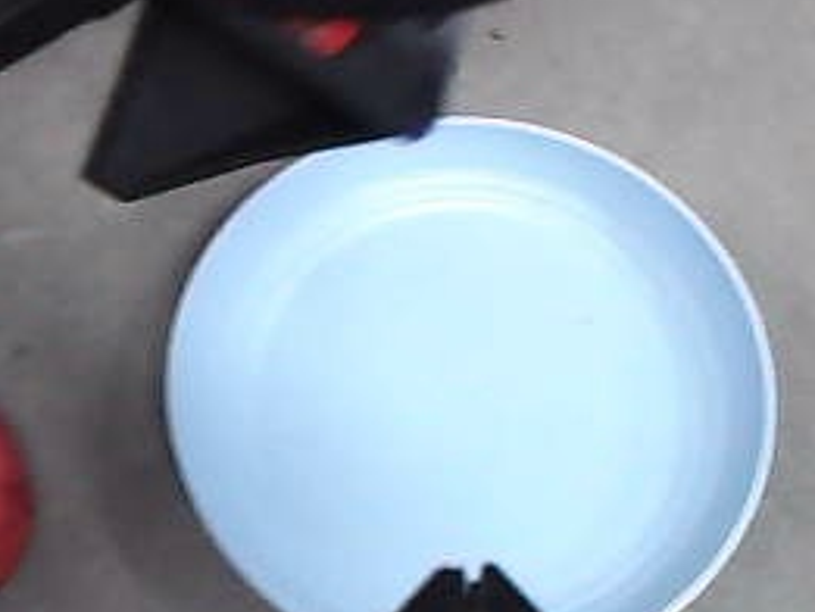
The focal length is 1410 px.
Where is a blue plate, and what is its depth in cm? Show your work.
Pixel: (466, 348)
Endpoints: (166, 377), (772, 393)
Span in pixels = √((772 − 166)² + (393 − 377)²) = 606 px
True span ≈ 19.8 cm
Depth = focal length × true span / span in pixels = 1410 × 19.8 / 606 = 46.1 cm
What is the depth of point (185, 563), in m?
0.454
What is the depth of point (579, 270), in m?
0.504
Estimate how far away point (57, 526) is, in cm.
45.8
